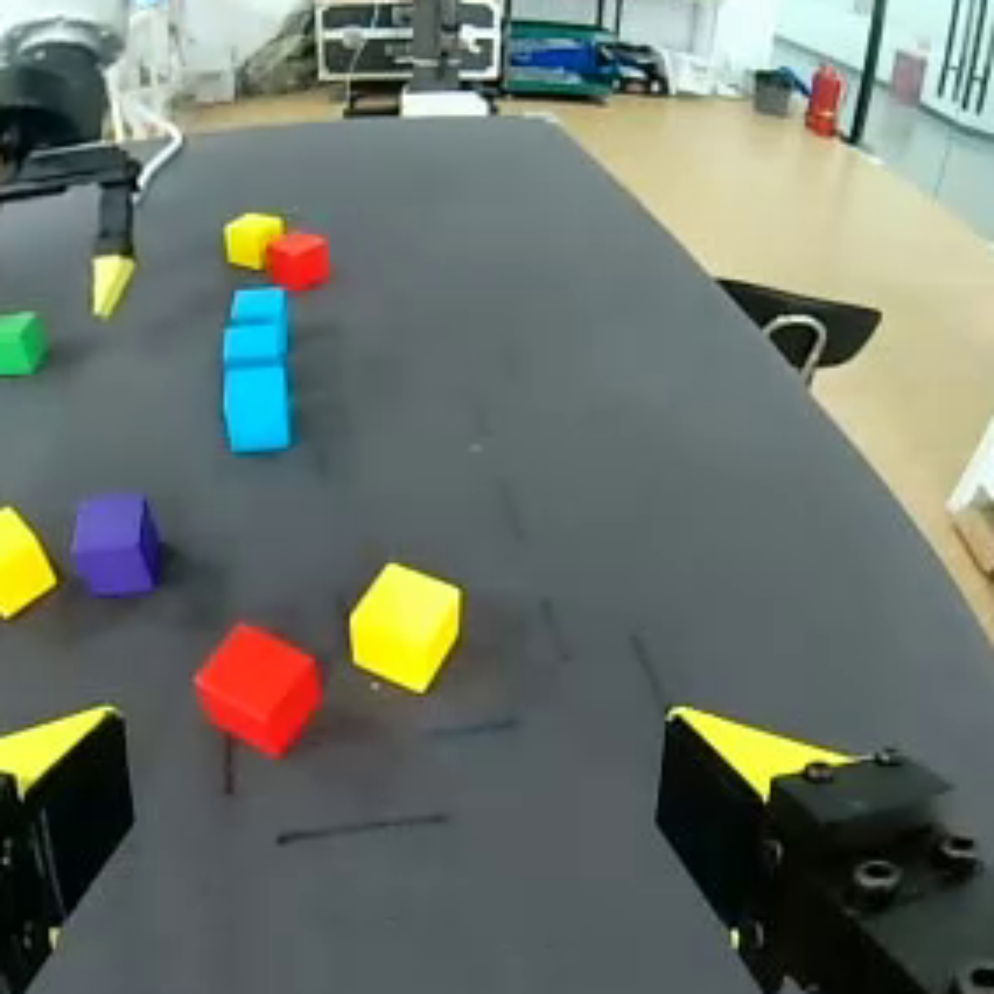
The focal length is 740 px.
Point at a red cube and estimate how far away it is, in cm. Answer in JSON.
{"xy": [264, 680], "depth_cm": 23.6}
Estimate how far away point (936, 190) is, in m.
3.19
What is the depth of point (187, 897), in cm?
20.2
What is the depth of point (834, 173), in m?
3.19
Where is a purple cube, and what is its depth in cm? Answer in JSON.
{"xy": [113, 537], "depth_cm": 28.2}
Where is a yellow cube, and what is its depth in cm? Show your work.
Location: (411, 610)
Edge pixels: (379, 676), (429, 576)
Size in pixels = √((429 - 379)² + (676 - 576)²) = 112 px
Actual size ≈ 4.2 cm
Distance = focal length · actual size / size in pixels = 740 · 4.2 / 112 = 27.8 cm
